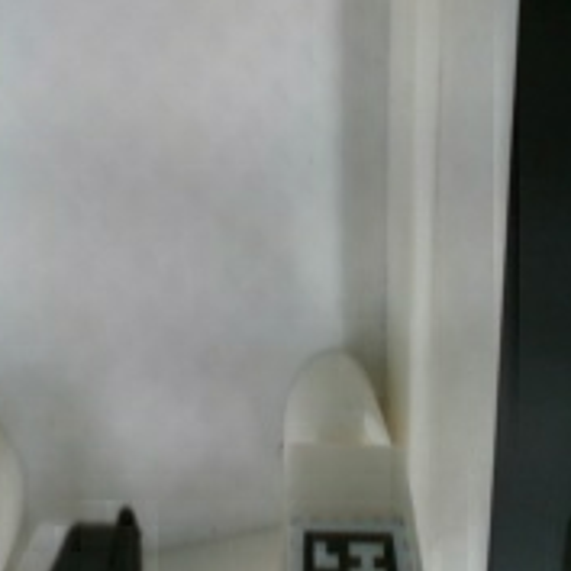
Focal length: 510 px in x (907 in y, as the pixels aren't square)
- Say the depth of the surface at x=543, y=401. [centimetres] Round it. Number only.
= 20
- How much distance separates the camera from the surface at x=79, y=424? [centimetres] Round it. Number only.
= 14
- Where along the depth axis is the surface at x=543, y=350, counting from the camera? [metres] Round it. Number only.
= 0.19
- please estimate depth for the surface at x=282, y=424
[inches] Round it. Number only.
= 6
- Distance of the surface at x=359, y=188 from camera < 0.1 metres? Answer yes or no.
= No.
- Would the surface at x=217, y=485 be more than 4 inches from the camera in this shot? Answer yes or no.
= Yes.
